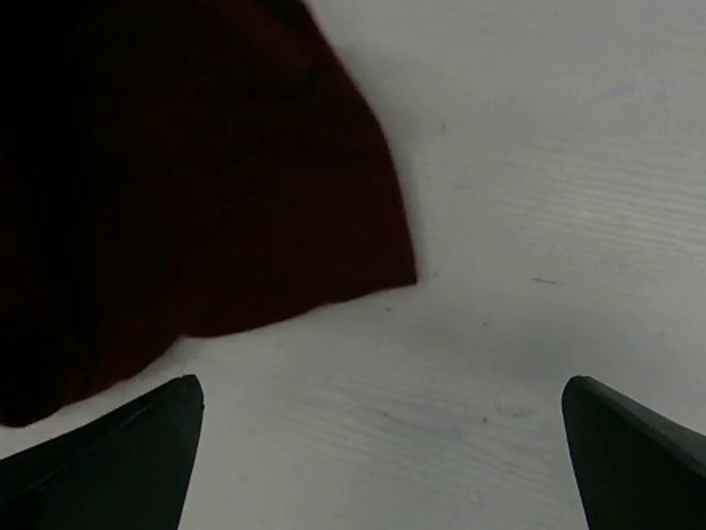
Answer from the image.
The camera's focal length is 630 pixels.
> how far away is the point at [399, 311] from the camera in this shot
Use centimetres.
About 28.7 cm.
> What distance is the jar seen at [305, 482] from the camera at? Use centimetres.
I don't see any jar in this image.
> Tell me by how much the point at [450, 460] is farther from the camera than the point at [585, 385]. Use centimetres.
About 14.1 cm.
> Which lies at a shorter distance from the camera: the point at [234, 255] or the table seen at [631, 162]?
The table seen at [631, 162].
